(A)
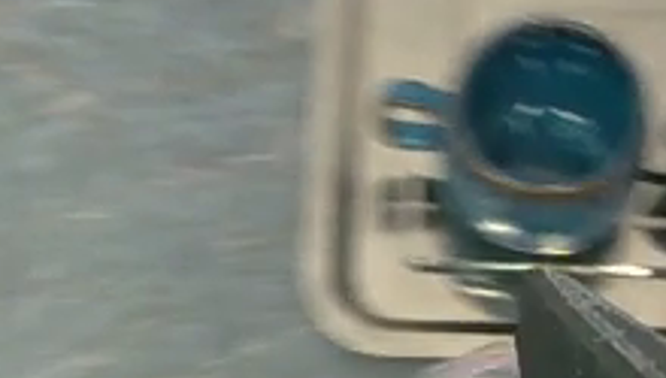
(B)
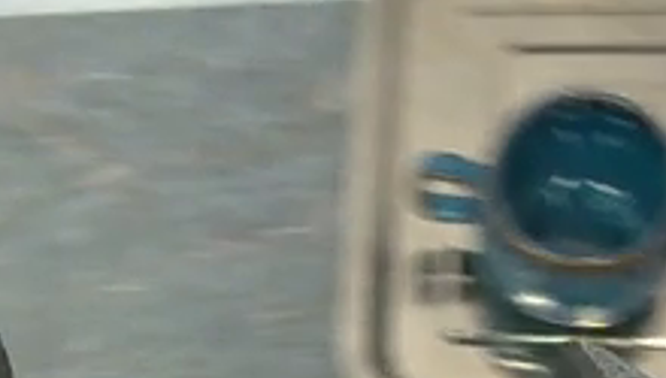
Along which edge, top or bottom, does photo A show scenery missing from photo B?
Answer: bottom
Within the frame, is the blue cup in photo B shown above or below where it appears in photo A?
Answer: below
